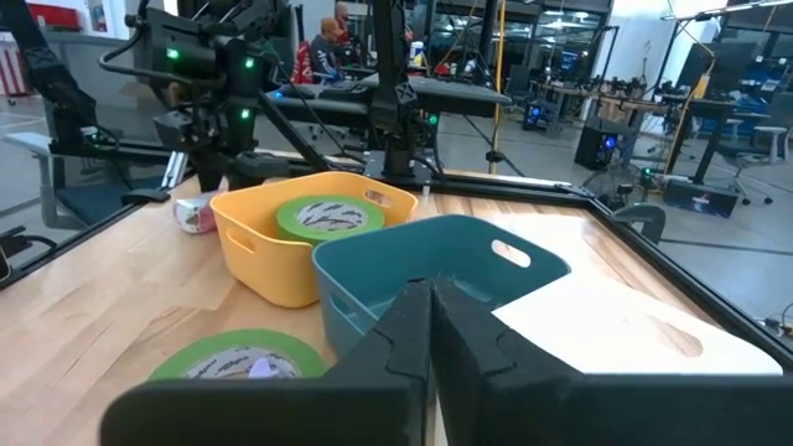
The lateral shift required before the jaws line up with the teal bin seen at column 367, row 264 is 3 centimeters to the left.
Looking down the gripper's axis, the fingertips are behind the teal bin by 24 centimeters.
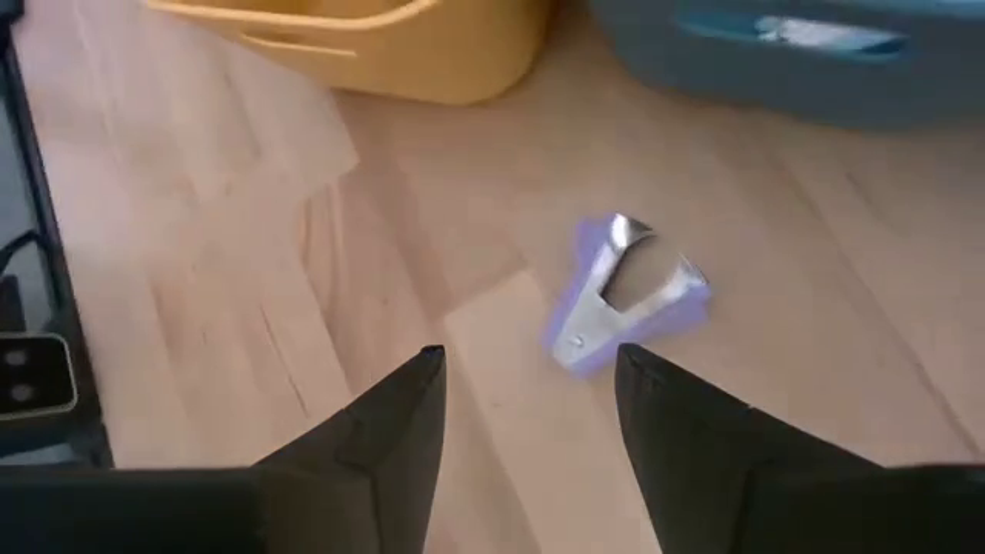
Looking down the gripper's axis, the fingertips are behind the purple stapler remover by 5 centimeters.
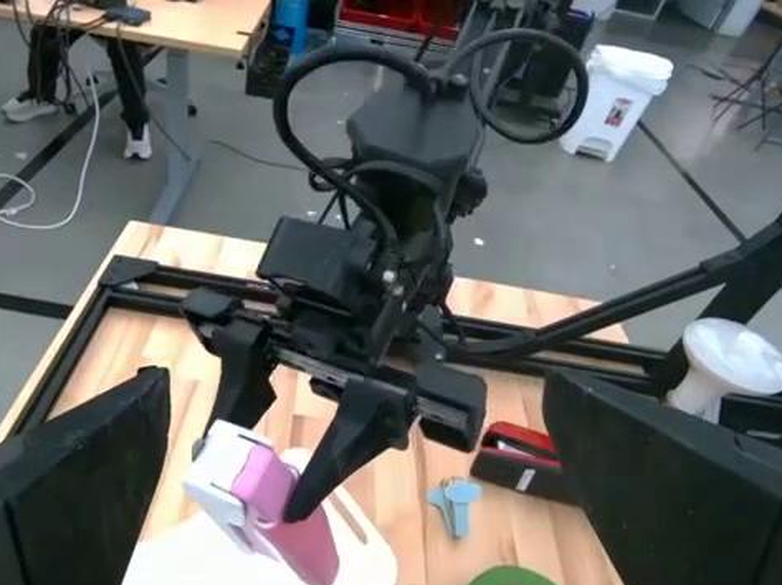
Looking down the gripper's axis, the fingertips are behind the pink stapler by 10 centimeters.
